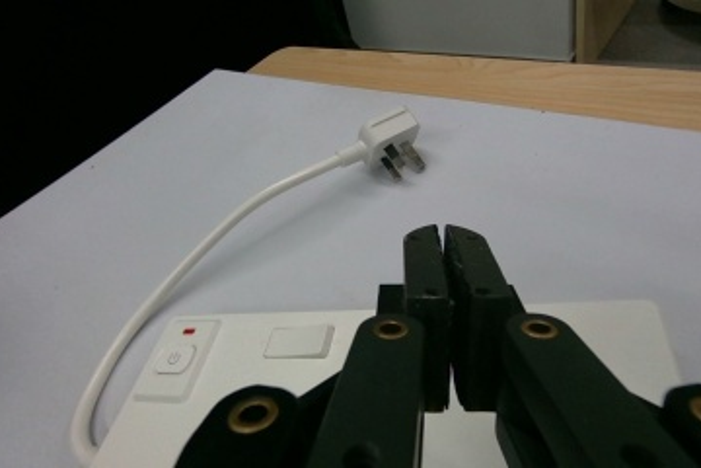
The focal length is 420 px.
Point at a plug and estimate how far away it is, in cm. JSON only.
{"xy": [382, 147], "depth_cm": 25.6}
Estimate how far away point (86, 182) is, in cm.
39.4
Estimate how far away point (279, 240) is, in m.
0.26
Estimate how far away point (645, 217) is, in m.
0.20
